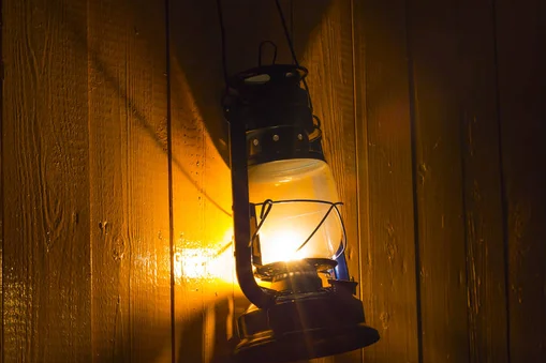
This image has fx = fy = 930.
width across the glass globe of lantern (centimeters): 9.0
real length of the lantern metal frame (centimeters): 25.3
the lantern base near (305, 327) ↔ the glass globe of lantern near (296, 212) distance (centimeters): 11.7
